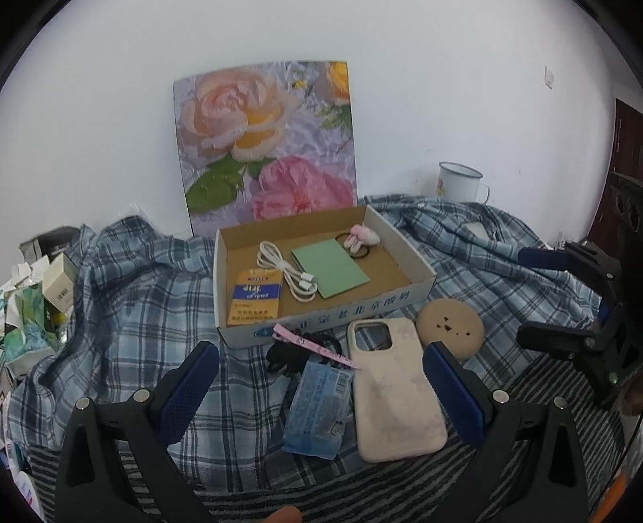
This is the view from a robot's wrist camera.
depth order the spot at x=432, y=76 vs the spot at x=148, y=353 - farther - the spot at x=432, y=76
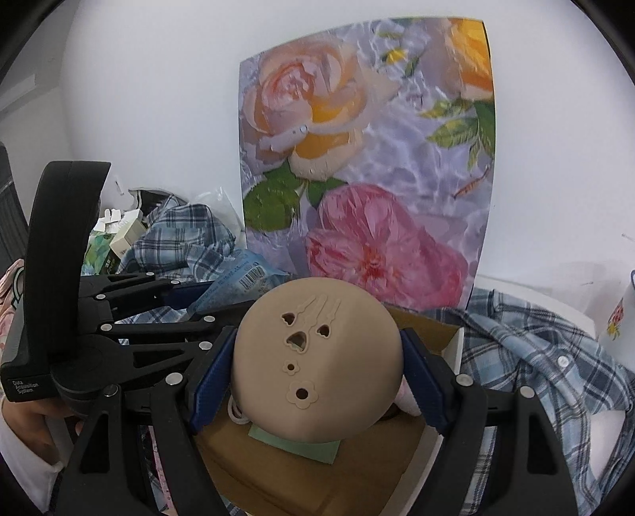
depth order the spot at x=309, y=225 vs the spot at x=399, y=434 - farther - the spot at x=309, y=225
